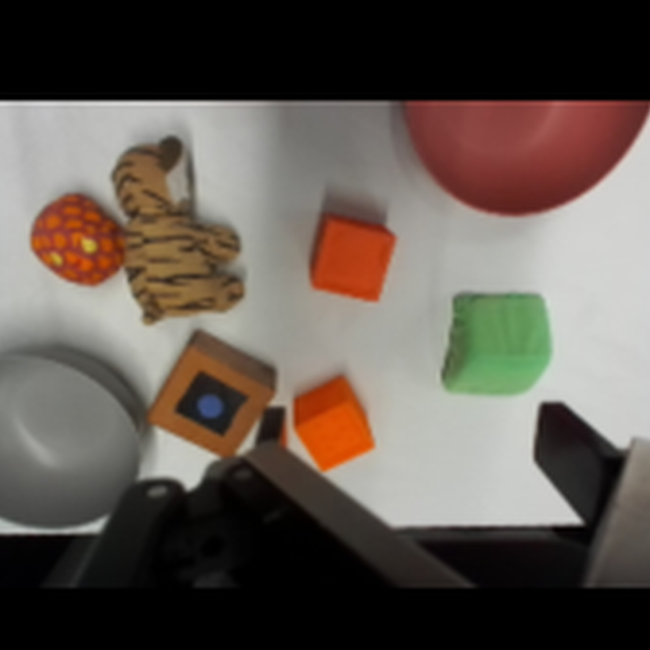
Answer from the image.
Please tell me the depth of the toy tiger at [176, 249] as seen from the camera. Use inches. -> approx. 13.7 inches
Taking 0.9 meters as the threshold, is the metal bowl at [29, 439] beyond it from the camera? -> no
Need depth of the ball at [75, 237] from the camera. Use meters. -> approx. 0.349 meters
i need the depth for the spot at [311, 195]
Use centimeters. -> approx. 40.0 centimeters
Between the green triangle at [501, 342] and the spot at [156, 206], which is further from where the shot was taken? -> the green triangle at [501, 342]
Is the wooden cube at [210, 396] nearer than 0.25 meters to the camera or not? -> no
